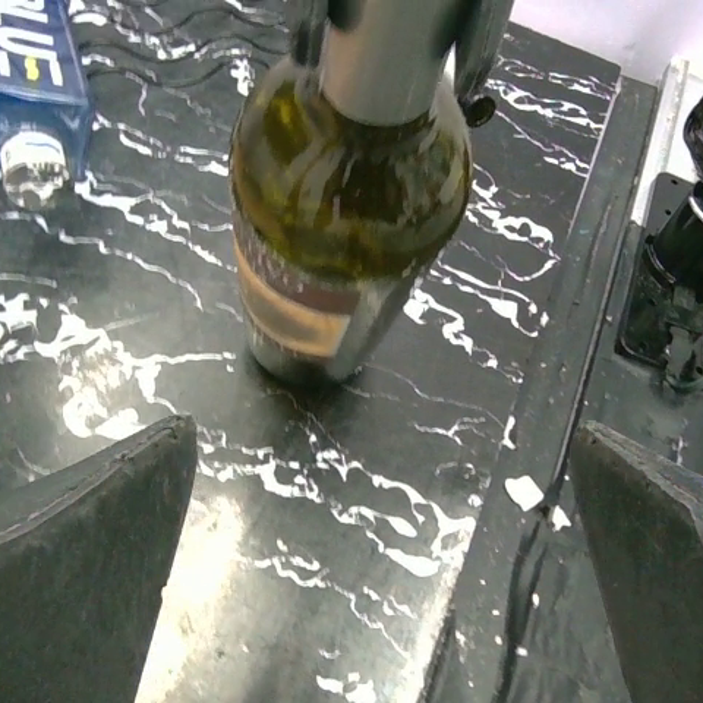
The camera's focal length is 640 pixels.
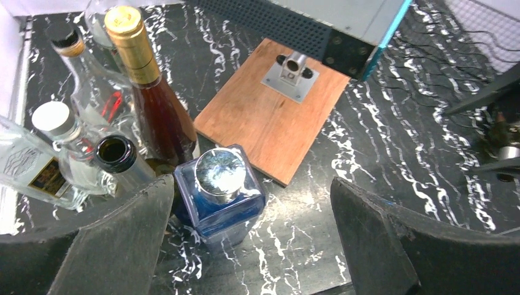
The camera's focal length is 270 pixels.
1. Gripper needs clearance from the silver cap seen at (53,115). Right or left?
right
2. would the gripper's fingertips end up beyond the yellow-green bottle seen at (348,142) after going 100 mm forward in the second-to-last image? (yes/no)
yes
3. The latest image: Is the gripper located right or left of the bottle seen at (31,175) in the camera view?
right
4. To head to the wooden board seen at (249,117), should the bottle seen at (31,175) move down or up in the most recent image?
up
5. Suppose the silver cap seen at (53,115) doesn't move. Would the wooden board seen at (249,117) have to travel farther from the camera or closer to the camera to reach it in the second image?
closer
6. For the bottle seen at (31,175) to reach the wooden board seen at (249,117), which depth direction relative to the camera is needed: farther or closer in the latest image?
farther
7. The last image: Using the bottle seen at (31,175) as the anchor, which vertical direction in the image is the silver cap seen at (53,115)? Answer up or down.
up
